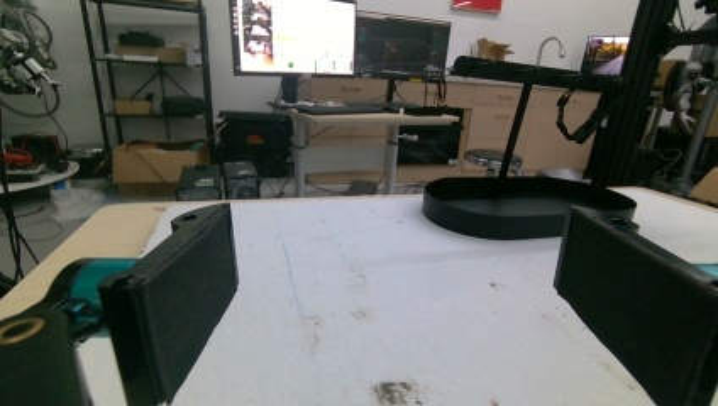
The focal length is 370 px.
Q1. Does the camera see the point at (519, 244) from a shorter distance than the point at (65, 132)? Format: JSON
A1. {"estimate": true}

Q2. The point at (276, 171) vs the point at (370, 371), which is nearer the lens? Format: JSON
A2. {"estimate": "point at (370, 371)"}

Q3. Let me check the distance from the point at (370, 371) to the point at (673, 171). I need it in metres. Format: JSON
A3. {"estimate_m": 3.96}

